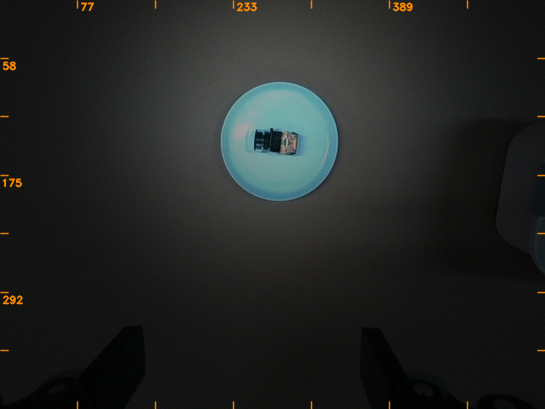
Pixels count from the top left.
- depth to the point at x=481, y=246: 607 millimeters
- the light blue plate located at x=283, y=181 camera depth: 602 millimeters
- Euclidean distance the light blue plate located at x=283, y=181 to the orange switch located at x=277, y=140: 70 millimeters
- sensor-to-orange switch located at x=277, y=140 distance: 566 millimeters
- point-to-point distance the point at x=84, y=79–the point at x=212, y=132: 226 millimeters
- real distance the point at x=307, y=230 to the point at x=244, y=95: 240 millimeters
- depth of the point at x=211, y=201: 618 millimeters
